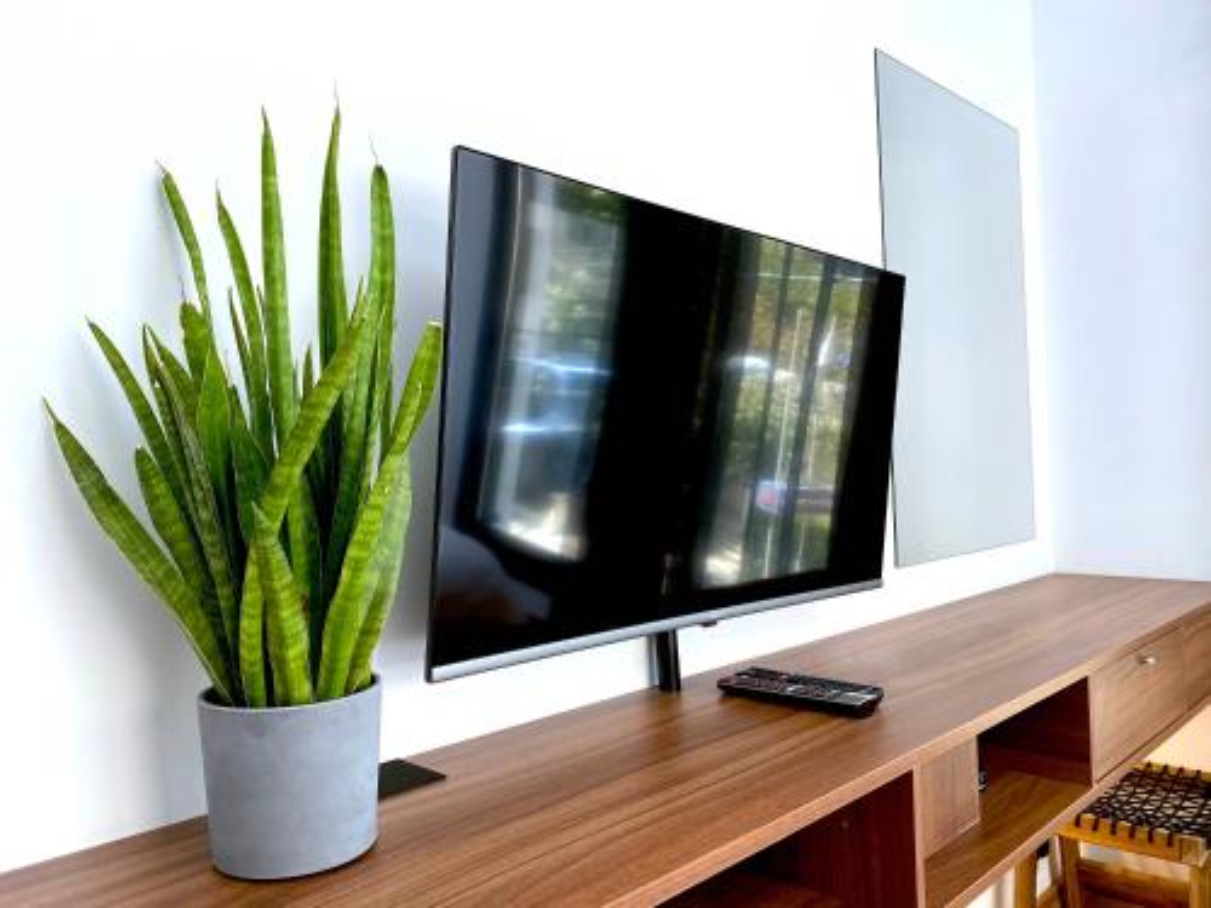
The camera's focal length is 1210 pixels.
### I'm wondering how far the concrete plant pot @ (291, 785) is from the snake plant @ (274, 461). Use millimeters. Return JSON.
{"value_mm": 276}

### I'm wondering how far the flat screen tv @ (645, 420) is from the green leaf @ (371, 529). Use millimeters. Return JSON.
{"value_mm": 451}

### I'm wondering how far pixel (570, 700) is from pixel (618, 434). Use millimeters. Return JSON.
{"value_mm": 341}

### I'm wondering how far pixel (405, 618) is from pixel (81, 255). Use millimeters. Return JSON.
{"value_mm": 485}

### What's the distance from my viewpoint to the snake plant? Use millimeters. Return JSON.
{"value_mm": 1058}

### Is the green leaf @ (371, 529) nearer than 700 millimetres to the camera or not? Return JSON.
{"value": false}

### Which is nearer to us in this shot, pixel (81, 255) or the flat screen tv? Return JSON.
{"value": "pixel (81, 255)"}

